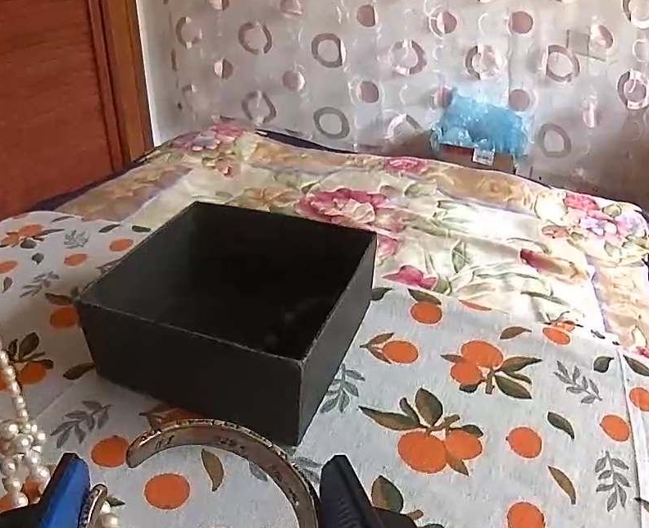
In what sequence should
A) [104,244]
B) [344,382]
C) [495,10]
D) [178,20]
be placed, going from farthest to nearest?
[178,20]
[495,10]
[104,244]
[344,382]

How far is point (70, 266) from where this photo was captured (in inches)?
14.58

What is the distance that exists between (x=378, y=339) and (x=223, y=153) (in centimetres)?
117.7

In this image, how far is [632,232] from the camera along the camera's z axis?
115.8cm

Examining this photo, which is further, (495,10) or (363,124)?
(363,124)

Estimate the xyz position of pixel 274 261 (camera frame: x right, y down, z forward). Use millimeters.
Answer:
(-33, -1, 328)

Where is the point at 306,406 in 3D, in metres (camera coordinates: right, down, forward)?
(-0.007, 0.065, 0.228)

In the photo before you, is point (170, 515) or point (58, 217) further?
point (58, 217)

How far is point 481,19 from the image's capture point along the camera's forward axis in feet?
5.797

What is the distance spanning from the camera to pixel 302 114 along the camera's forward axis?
7.064 ft

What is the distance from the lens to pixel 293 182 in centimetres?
130.4

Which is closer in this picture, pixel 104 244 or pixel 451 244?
pixel 104 244

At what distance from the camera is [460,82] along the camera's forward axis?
1.923m

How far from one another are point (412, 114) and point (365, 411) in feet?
6.384

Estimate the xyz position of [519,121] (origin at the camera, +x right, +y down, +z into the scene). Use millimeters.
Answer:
(798, -579, 1873)

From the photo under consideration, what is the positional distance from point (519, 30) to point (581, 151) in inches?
20.32

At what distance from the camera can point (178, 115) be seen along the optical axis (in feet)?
7.526

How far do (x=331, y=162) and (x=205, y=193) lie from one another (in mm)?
384

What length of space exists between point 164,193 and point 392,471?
3.339 feet

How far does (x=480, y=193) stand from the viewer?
50.05 inches

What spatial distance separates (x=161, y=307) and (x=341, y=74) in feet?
6.254

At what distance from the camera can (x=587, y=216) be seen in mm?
1219

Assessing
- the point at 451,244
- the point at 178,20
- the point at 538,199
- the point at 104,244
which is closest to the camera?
the point at 104,244
